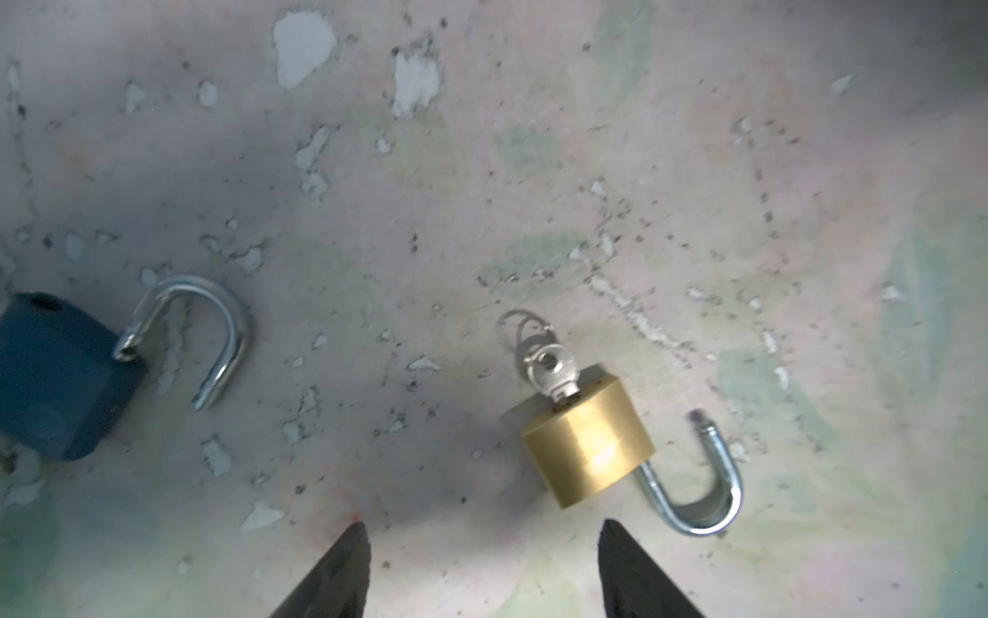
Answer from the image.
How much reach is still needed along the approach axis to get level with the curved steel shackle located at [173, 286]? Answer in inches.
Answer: 1.7 in
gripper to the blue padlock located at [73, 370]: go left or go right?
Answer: left
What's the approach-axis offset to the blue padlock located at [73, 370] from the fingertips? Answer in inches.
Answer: 1.1 in
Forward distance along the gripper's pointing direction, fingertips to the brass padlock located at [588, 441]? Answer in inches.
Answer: 0.8 in
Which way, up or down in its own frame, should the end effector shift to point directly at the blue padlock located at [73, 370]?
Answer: up
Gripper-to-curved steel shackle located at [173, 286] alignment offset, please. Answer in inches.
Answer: 3.7 in to the left and 2.1 in up
